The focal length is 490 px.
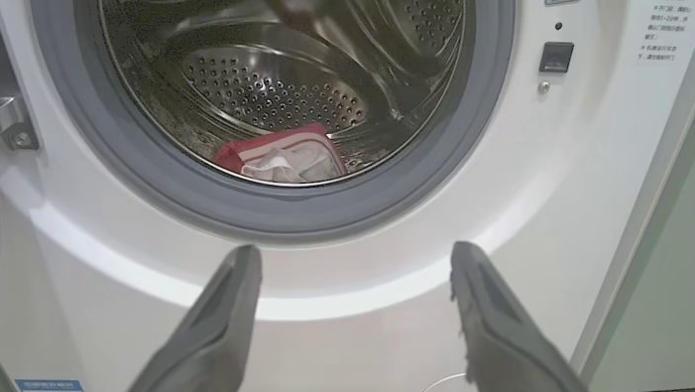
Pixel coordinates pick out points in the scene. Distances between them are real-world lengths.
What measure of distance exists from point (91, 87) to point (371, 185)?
0.764ft

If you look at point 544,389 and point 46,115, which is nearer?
point 544,389

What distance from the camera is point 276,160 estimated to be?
1.732 ft

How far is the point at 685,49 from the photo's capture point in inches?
13.29

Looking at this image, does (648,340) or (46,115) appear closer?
(46,115)

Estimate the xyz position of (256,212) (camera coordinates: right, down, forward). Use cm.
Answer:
(-8.1, 1.6, 43.7)

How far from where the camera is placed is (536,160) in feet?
1.321

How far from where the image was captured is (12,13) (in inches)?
13.06

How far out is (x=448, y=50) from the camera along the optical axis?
1.278 feet

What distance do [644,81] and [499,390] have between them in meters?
0.355

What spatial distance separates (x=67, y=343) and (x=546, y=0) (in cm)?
52.4

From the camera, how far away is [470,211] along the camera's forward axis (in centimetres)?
43.3

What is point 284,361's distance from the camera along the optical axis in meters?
0.511

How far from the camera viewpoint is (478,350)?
0.083 meters

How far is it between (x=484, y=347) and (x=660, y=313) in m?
0.530

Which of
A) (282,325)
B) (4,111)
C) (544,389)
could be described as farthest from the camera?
(282,325)

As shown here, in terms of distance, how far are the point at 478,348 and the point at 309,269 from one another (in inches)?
15.41

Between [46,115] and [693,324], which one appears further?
[693,324]

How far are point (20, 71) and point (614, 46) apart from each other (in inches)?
16.74

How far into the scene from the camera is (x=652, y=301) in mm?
488

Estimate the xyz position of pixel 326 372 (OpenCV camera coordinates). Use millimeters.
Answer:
(-22, 190, 523)

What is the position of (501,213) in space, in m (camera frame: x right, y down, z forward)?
(0.137, 0.016, 0.429)

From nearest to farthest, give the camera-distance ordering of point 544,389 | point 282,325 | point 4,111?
point 544,389 → point 4,111 → point 282,325
